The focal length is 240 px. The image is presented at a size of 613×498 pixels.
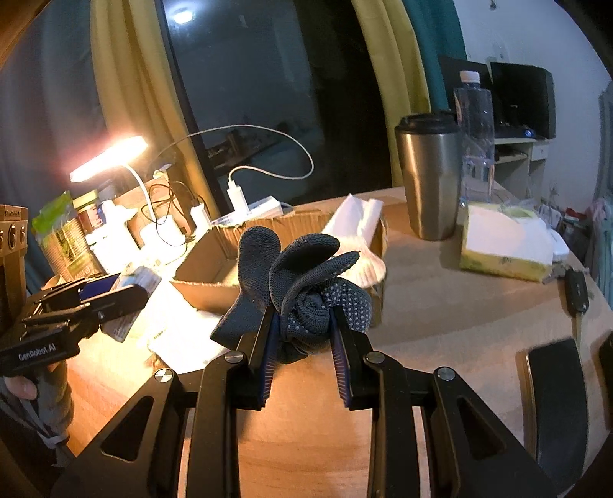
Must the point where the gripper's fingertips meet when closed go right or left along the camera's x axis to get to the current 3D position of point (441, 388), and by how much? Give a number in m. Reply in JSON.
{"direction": "right", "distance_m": 0.042}

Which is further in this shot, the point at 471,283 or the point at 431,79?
the point at 431,79

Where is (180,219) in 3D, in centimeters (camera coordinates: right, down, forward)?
(-29.6, -7.7, 51.6)

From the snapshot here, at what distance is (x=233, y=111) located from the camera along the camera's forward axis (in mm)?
680

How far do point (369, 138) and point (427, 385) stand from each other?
37.41 inches

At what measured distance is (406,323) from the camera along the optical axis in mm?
214

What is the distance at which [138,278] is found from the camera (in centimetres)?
14.0

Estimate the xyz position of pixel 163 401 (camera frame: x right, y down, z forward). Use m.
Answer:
(-0.043, 0.046, 0.052)

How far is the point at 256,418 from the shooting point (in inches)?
6.80

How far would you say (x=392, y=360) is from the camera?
7.5 centimetres

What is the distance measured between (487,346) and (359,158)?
2.847ft

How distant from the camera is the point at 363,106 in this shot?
77.4 cm

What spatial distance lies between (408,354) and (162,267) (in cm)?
46.5

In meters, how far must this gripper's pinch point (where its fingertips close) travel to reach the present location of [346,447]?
0.12

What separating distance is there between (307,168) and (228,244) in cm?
59.4

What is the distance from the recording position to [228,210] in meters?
0.70

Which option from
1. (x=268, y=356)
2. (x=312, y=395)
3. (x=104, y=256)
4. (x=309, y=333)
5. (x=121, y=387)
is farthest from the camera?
(x=104, y=256)

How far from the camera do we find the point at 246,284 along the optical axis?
0.12 meters

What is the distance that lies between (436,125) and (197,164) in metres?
0.56

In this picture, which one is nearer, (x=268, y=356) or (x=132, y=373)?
(x=268, y=356)

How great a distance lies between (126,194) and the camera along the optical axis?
16.76 inches

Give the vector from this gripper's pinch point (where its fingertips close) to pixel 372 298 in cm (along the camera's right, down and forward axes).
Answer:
(5.7, 0.3, 5.8)

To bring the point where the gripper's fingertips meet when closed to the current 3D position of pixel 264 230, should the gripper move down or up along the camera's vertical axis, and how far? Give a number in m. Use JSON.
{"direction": "up", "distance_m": 0.046}

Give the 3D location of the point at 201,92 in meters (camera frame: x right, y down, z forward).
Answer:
(-0.340, -0.536, 0.613)

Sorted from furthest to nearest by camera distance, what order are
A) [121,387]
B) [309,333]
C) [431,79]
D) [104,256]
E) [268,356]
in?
[431,79] > [104,256] > [121,387] > [309,333] > [268,356]

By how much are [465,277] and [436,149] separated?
0.502 ft

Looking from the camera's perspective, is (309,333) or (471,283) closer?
(309,333)
